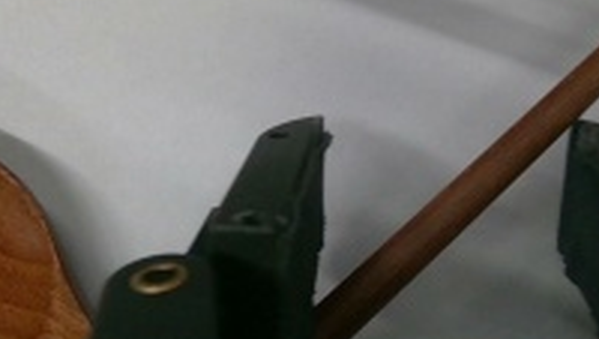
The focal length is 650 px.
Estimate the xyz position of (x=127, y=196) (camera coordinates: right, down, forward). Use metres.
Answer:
(-0.031, 0.005, 0.123)

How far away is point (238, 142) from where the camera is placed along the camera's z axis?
12.2 centimetres

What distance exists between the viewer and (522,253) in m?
0.107

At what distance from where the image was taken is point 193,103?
126mm

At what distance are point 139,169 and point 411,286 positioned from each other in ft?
0.177

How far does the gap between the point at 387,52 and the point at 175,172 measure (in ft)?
0.148

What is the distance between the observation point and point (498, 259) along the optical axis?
0.352ft

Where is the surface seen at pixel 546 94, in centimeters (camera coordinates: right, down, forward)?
(4.5, -1.3, 11.3)

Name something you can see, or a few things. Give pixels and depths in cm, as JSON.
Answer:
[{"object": "brown chopstick", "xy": [582, 82], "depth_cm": 11.1}]

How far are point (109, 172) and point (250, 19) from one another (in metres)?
0.039

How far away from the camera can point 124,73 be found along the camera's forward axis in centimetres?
13.1

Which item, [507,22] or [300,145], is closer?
[300,145]

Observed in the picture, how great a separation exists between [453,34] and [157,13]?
2.35 inches

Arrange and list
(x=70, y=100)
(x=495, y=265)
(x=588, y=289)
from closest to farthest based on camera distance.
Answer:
(x=588, y=289)
(x=495, y=265)
(x=70, y=100)

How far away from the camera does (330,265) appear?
113 millimetres

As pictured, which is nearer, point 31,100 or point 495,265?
point 495,265

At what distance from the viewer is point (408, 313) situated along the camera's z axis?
108 mm

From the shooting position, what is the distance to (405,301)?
10.9 cm
